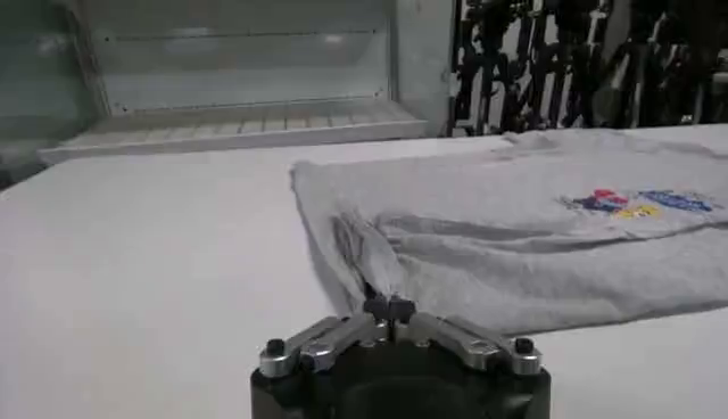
Prompt: Kindly provide the distance between point (648, 106) and point (234, 161).
A) 440.8cm
B) 244.9cm
C) 136.1cm
D) 793.2cm
Response: C)

Prompt: I'd like to know which is nearer the camera: point (141, 48) or point (141, 347).
A) point (141, 48)
B) point (141, 347)
Response: B)

Prompt: Guess how far point (648, 106) is from the lens.
A) 200.3cm
B) 123.8cm
C) 324.3cm
Response: B)

Prompt: From this vantage point, how far off is point (645, 222)?
A) 55.8cm
B) 95.0cm
C) 32.8cm
Response: C)

Prompt: closer to camera: point (494, 290) or point (667, 91)?
A) point (494, 290)
B) point (667, 91)
Response: A)

Prompt: the depth at point (234, 161)?
A) 53.3cm
B) 31.4cm
Response: A)

